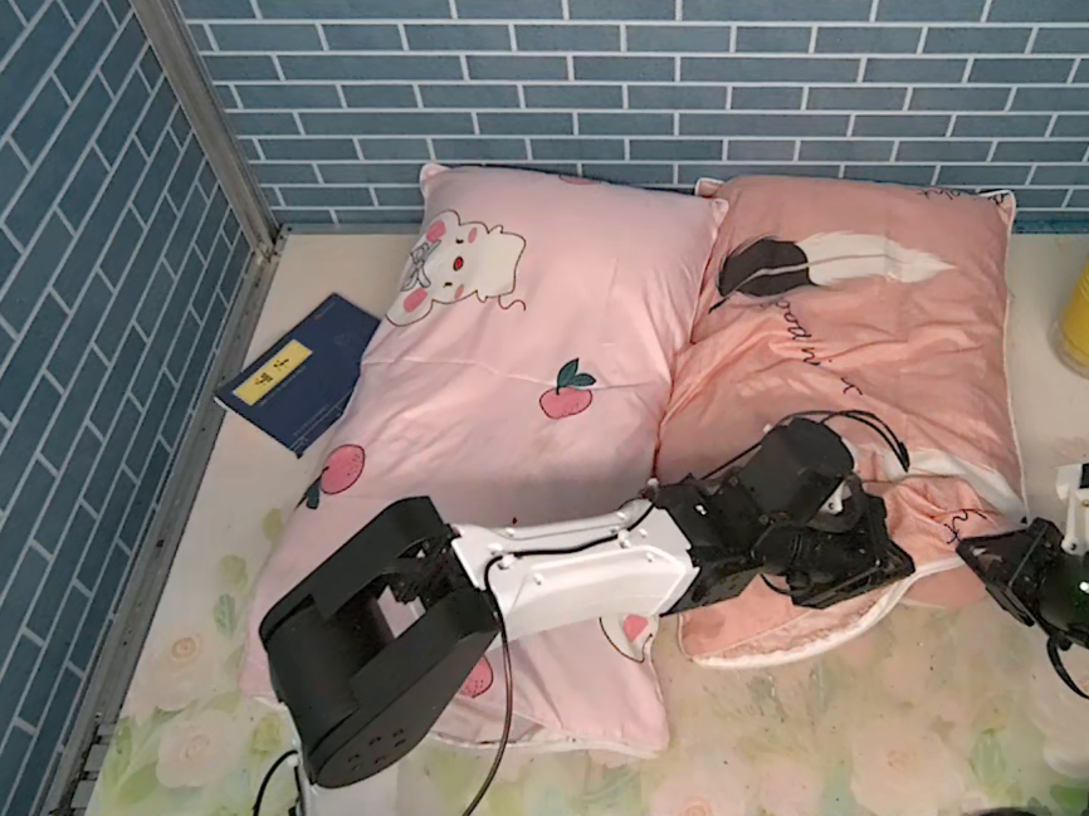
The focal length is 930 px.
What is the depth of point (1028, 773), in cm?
81.7
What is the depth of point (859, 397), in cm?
94.7
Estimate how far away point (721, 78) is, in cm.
109.0
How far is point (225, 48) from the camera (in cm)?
105.8
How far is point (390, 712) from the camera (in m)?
0.458
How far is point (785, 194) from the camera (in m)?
1.156
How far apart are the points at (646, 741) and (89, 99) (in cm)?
80.1
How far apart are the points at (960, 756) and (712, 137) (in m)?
0.728
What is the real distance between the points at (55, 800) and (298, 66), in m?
0.773
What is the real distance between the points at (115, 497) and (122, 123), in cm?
38.8
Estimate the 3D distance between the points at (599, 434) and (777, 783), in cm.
35.0
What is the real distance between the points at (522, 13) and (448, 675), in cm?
75.9
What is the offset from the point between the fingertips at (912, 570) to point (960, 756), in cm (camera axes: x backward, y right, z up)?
-2.1, 4.8, -17.2
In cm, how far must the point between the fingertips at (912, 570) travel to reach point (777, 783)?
22.0
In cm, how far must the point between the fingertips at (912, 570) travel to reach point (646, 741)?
27.3
